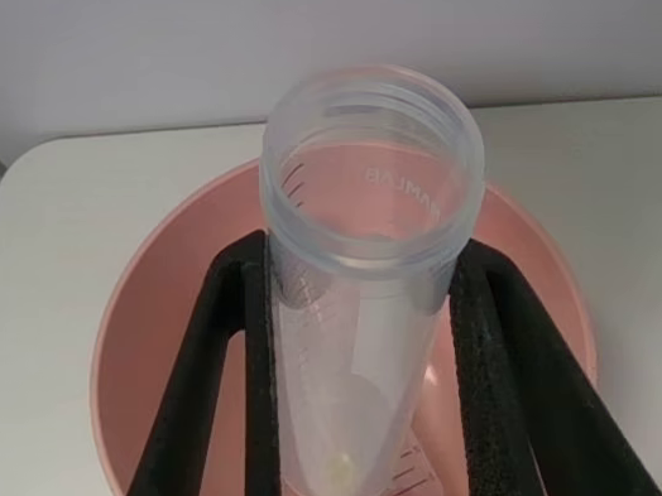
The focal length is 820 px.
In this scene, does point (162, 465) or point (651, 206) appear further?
point (651, 206)

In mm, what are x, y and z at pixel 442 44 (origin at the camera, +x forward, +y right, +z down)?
(327, 43, -79)

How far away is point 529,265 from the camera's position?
0.824ft

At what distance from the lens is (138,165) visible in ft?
1.234

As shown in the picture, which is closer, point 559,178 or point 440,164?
point 440,164

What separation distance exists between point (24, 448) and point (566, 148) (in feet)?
0.838

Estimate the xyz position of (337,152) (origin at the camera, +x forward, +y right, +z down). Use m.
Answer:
(0.126, 0.001, -0.015)

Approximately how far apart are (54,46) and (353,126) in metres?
0.242

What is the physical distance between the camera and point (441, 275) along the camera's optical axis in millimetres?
118

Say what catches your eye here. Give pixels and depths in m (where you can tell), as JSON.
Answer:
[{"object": "pink bowl", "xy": [148, 396]}, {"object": "emptied test tube", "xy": [364, 258], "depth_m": 0.111}]

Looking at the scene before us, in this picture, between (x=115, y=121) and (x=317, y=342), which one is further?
(x=115, y=121)

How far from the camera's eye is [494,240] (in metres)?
0.262

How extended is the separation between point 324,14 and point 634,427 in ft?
0.618

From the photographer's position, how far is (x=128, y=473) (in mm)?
238

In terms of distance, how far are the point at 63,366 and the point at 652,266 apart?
24.0 cm

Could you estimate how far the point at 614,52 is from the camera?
1.079ft

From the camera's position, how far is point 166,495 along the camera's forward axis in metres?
0.083

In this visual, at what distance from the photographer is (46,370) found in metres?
0.336
